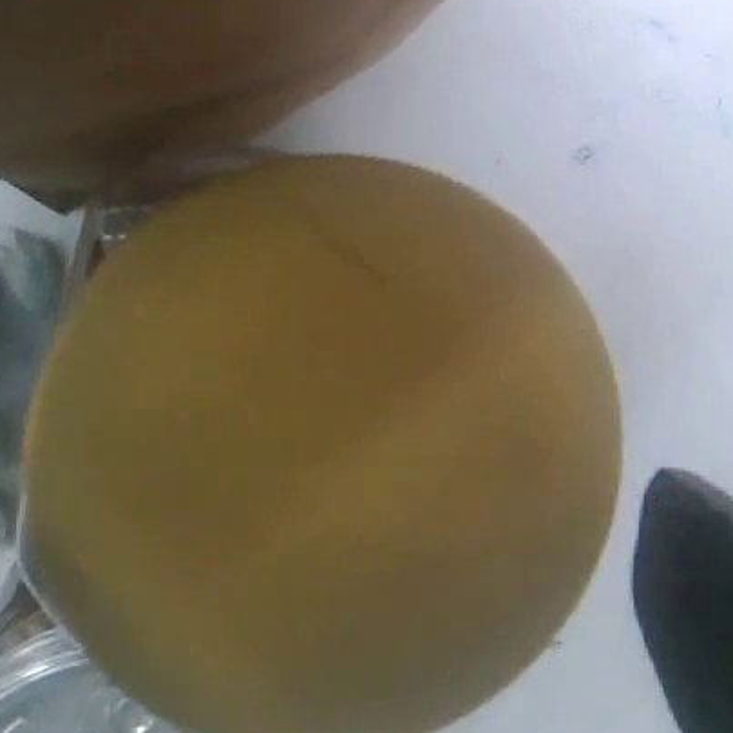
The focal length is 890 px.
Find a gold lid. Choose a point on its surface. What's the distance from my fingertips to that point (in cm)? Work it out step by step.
Where the fingertips would meet: pixel (299, 519), depth ≈ 12.0 cm
Gold lid: pixel (324, 359), depth ≈ 12.9 cm
Ahead = object depth − fingertip depth = 12.9 − 12.0 = 0.9 cm
Right of the fingertips ≈ 0.4 cm
Down from the fingertips ≈ -2.1 cm
Total distance = √(ahead² + right² + down²) = √(0.9² + 0.4² + (-2.1)²) = 2.3 cm
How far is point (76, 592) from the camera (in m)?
0.126
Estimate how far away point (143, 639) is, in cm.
12.7
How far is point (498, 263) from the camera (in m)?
0.137
